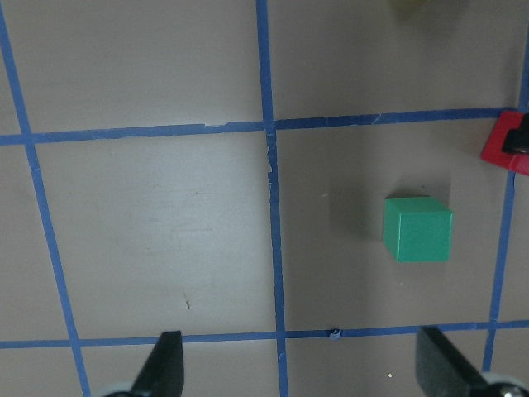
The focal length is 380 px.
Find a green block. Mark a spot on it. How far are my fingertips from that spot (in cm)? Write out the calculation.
Where the fingertips would meet: at (296, 337), depth: about 16.0 cm
Green block: at (417, 222), depth: about 34.7 cm
Ahead = object depth - fingertip depth = 34.7 - 16.0 = 18.7 cm
Right of the fingertips: about 12.4 cm
Down from the fingertips: about -3.7 cm
Distance = sqrt(ahead^2 + right^2 + down^2) = sqrt(18.7^2 + 12.4^2 + (-3.7)^2) = 22.7 cm
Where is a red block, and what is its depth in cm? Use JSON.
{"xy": [511, 120], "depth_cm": 34.7}
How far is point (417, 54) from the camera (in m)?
0.353
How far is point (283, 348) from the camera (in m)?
0.447
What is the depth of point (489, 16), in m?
0.343
